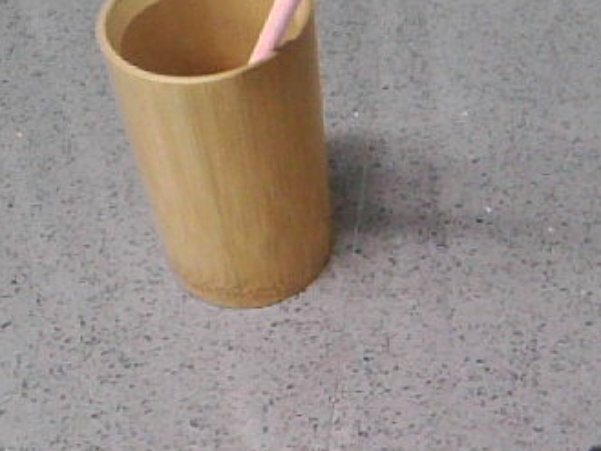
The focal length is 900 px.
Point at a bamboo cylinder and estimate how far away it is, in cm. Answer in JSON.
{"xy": [225, 132], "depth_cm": 32.3}
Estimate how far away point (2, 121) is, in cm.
50.0
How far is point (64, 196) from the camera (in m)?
0.460
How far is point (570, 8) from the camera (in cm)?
54.7
